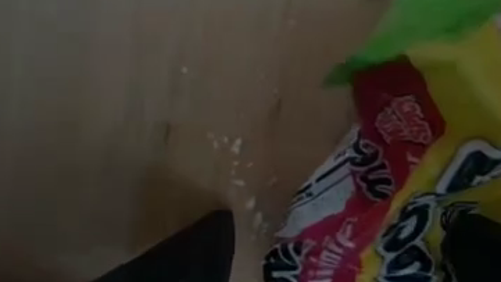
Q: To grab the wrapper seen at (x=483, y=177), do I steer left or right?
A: right
